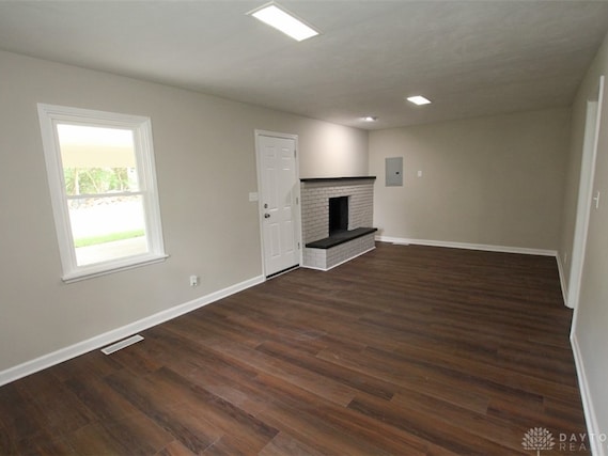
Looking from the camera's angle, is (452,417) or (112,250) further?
(112,250)

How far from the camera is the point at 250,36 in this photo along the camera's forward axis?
7.12 ft

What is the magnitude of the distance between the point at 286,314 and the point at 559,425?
2.27 m

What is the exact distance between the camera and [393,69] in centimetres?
294

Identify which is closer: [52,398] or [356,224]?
[52,398]

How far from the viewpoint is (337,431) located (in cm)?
179

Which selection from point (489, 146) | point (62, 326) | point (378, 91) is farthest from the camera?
point (489, 146)

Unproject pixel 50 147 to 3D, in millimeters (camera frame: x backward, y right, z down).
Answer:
(-2460, -1975, -624)

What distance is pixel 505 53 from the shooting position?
2.60 meters

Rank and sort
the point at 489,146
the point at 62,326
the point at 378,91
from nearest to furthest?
the point at 62,326
the point at 378,91
the point at 489,146

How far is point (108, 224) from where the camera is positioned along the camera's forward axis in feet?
9.65

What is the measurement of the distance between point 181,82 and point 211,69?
0.51 m

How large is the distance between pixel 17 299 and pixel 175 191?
155cm

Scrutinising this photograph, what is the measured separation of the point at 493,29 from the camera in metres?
2.16

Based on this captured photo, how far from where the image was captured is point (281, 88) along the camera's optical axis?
339 cm

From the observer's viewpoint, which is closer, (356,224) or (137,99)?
(137,99)

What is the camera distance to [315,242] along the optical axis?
516 cm

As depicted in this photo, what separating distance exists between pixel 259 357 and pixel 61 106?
2547 millimetres

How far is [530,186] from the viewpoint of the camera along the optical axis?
5.38 m

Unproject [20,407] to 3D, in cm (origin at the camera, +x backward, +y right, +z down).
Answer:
(-207, -186, 118)

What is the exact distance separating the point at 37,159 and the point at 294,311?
8.60 feet

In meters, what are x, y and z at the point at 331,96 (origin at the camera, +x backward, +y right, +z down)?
(-3.84, 0.33, -1.58)

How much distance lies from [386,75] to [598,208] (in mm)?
2011
